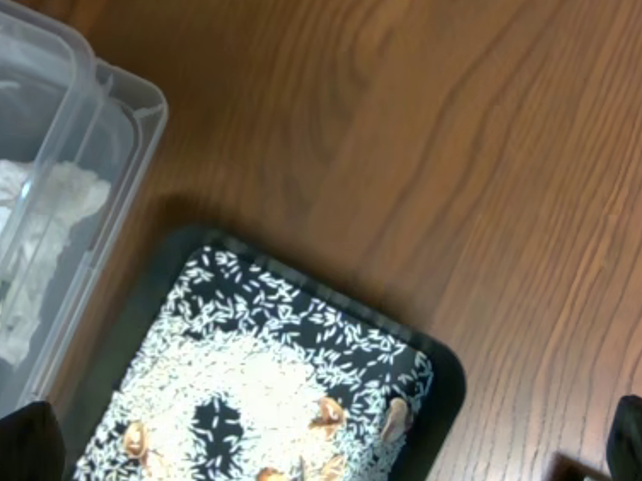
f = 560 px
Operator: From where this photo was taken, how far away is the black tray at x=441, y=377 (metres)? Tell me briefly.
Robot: Roughly 0.33 m from the viewpoint.
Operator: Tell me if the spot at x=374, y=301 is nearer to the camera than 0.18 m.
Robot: No.
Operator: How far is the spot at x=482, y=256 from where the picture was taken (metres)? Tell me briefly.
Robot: 0.34 m.
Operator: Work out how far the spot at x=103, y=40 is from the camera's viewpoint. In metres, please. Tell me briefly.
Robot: Maybe 0.36 m.
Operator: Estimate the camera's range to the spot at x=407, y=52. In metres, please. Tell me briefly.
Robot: Maybe 0.36 m.
